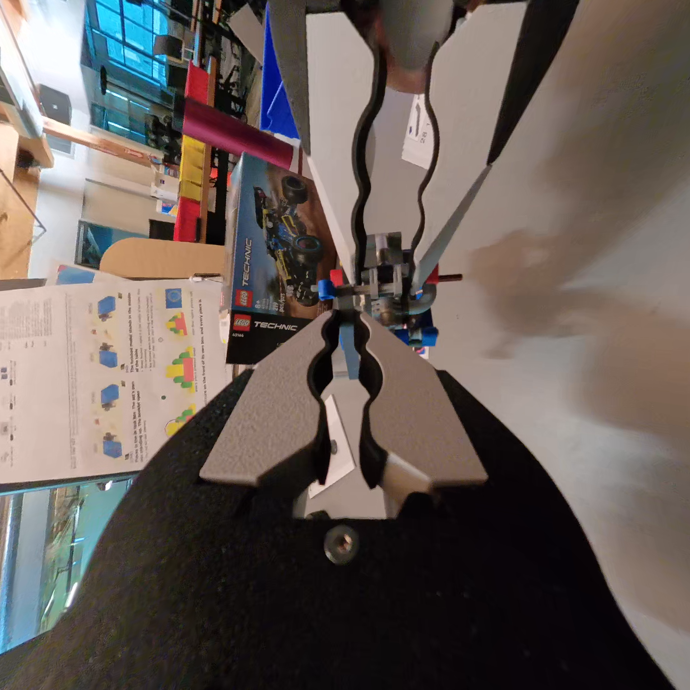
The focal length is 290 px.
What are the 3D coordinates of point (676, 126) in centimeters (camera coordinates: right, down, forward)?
(17.1, -11.3, 14.9)

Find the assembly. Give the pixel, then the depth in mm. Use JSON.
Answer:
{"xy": [388, 268], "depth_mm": 149}

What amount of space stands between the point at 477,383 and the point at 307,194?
0.327 meters

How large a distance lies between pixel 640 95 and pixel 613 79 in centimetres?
2.1

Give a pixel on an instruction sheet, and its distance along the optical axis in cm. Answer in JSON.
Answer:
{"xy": [104, 373], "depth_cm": 43.0}

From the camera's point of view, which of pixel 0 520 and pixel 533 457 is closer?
pixel 533 457

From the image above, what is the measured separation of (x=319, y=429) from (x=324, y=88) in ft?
0.399

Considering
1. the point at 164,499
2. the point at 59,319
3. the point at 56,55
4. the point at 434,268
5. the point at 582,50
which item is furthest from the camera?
the point at 56,55

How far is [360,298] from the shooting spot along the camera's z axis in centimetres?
16.5

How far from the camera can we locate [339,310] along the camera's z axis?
149mm

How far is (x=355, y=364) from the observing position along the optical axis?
0.165 meters

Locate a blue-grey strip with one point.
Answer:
[349,351]

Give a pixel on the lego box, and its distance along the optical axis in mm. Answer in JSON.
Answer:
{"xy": [276, 261], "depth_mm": 379}

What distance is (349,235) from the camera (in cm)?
13.6

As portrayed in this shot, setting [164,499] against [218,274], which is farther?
[218,274]

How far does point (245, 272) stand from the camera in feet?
1.179

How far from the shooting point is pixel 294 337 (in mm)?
115

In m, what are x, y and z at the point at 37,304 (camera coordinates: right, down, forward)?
(-0.458, -0.060, 0.432)

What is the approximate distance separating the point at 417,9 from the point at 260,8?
4.343 meters

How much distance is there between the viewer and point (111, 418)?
427 mm

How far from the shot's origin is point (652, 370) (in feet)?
0.494
